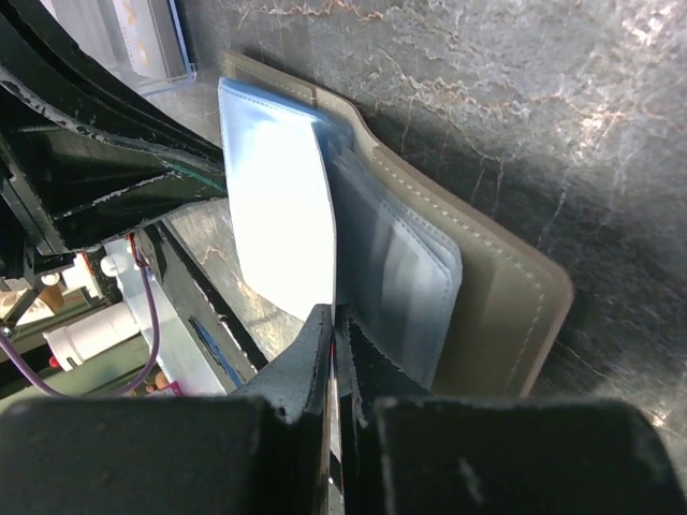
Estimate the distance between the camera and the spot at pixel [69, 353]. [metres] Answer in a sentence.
Relative to the camera, the spot at pixel [69, 353] sits at a depth of 0.914 m.
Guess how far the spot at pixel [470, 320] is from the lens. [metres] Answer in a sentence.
The spot at pixel [470, 320] lies at roughly 0.126 m from the camera.
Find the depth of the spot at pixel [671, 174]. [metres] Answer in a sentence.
The z-distance from the camera to the spot at pixel [671, 174] is 0.077 m.
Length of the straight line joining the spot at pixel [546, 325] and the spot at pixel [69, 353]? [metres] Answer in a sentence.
Taking depth into account, the spot at pixel [546, 325] and the spot at pixel [69, 353] are 1.019 m apart.
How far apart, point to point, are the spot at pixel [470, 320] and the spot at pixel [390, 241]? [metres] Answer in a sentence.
In the real scene, the spot at pixel [470, 320] and the spot at pixel [390, 241] are separated by 0.032 m, point to point.
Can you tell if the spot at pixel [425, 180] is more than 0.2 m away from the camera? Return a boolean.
False
